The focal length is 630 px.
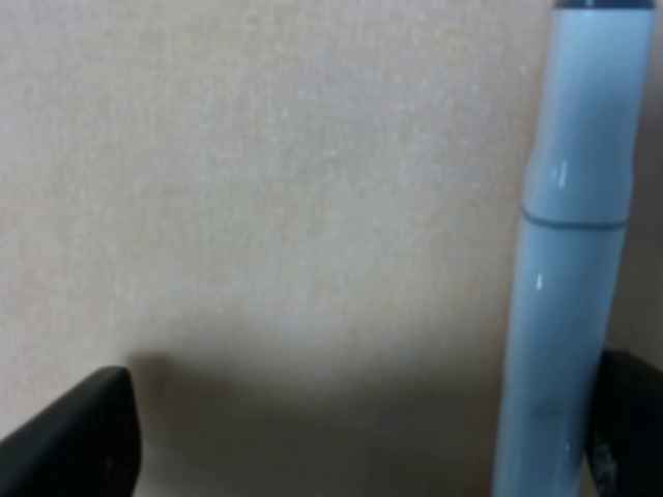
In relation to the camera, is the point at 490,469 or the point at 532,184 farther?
the point at 490,469

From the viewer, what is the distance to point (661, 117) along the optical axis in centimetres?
11.2

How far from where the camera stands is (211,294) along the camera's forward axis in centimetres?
12.8

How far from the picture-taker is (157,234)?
0.12 m

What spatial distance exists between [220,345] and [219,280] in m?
0.01

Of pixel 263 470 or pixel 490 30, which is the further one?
pixel 263 470

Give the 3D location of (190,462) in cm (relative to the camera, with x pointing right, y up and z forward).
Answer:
(-3.1, -4.8, 13.9)

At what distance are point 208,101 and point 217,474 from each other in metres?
0.08

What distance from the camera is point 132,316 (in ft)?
0.43

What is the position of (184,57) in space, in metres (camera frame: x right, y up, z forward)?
(-0.026, 0.033, 0.112)

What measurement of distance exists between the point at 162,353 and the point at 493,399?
70 millimetres

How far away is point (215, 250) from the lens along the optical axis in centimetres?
12.5

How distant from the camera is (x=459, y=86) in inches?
4.49

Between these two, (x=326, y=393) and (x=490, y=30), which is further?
(x=326, y=393)

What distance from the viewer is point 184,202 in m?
0.12

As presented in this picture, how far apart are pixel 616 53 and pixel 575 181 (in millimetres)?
20

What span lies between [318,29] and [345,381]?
0.232 feet

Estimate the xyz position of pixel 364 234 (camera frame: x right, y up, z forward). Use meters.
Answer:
(0.007, 0.002, 0.124)

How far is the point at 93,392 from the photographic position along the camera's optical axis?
102 millimetres

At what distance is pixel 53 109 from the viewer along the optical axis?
0.378 ft

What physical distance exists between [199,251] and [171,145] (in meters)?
0.02
